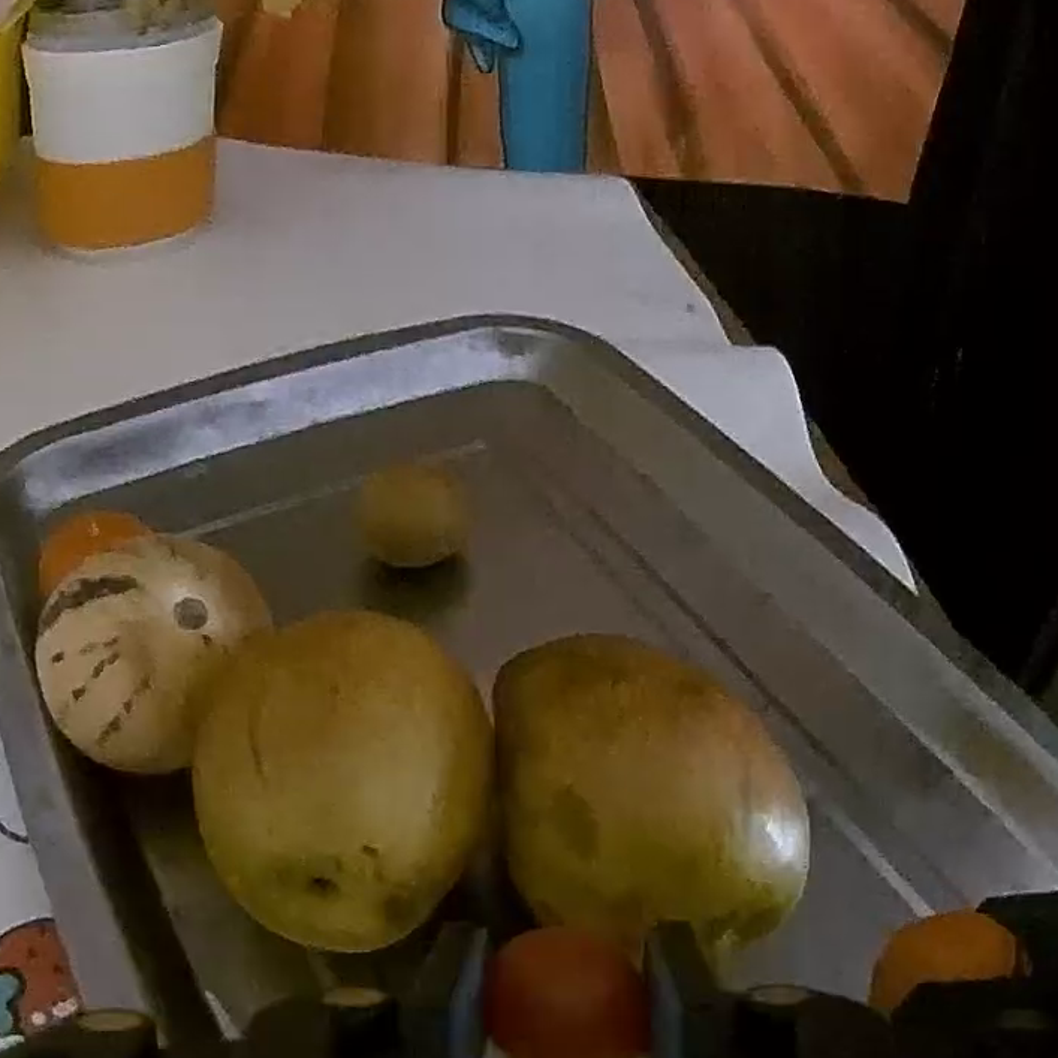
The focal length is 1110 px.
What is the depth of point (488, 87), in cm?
72.5
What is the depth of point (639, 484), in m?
0.31
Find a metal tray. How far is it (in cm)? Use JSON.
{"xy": [856, 602], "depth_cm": 26.6}
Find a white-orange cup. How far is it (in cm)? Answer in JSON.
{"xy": [123, 138], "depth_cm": 37.3}
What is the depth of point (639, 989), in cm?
13.9
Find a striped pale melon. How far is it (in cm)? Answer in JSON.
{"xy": [138, 662], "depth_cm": 20.0}
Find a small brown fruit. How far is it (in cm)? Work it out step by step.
Position in the image: (410, 517)
Edge pixels: (360, 529), (468, 502)
Span in pixels = √((468 - 360)² + (529 - 502)²) = 111 px
Physical span ≈ 2.7 cm
Distance from the camera = focal length · physical span / span in pixels = 1110 · 2.7 / 111 = 27.0 cm
